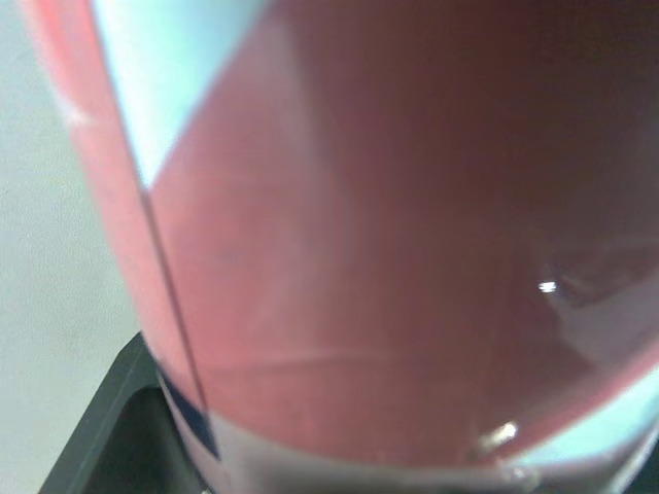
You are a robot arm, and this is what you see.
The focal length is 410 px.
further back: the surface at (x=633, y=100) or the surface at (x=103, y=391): surface at (x=633, y=100)
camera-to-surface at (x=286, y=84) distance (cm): 7.7
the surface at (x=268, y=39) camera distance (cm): 7.5
